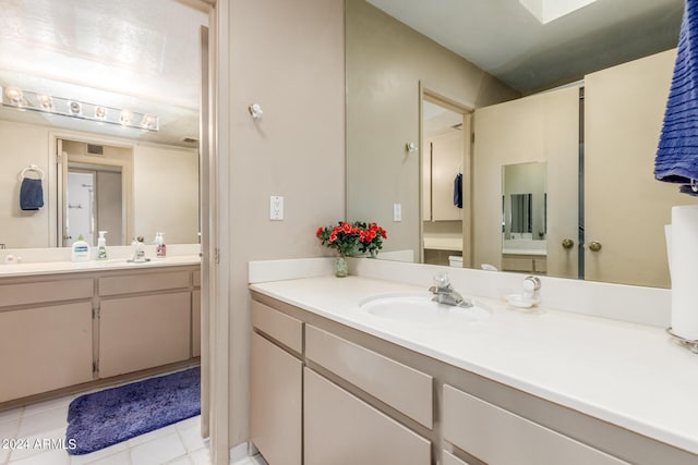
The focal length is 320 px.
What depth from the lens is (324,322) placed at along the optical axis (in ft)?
3.42

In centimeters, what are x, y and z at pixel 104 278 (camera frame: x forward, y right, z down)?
(216, -167, 31)

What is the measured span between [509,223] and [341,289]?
0.73 metres

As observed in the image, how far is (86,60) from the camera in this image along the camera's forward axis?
2.15 m

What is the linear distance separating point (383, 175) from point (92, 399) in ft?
7.70

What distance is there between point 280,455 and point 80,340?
172 centimetres

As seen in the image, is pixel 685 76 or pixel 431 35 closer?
pixel 685 76

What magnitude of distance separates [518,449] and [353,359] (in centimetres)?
46

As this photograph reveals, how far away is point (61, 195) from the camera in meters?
2.39

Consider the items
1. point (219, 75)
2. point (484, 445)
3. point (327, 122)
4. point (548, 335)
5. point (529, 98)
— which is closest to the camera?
point (484, 445)

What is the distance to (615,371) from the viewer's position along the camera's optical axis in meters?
0.57

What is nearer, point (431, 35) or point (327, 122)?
point (431, 35)

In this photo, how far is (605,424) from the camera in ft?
1.53

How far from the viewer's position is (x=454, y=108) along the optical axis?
1.39 metres

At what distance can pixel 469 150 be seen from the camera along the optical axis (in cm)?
134

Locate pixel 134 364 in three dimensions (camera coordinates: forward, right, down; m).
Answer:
(2.27, -1.54, 0.95)

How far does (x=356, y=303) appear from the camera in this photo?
1.14 m

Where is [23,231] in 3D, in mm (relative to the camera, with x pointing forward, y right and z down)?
(2221, -2288, -8)

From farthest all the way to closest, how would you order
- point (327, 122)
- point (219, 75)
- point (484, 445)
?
point (327, 122) > point (219, 75) > point (484, 445)

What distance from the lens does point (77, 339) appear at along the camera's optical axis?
208 centimetres

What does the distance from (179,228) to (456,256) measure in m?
2.54

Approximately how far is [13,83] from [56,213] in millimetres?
928

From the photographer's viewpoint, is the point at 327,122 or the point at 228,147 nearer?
the point at 228,147
